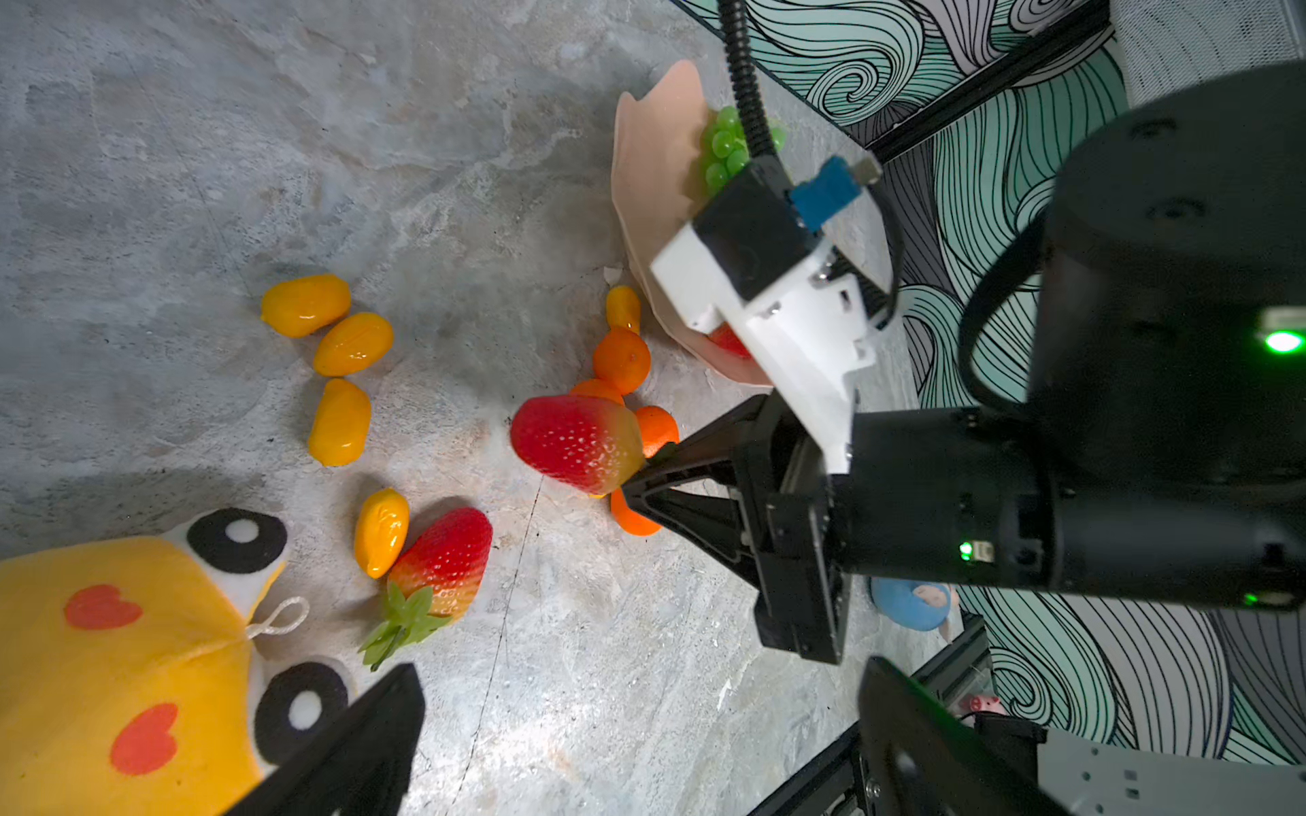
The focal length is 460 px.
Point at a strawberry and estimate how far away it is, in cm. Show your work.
Location: (432, 582)
Opposite edges: (395, 563), (457, 619)
Size in the image = sqrt((457 - 395)^2 + (619 - 563)^2) = 84 px
Actual size ≈ 3.9 cm
Distance = focal length * actual size / size in the image = 460 * 3.9 / 84 = 21.4 cm
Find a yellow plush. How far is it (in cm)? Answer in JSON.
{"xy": [133, 689], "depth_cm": 12.4}
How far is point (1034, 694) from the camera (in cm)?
65.2
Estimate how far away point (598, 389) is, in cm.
29.9
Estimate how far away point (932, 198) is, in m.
0.742
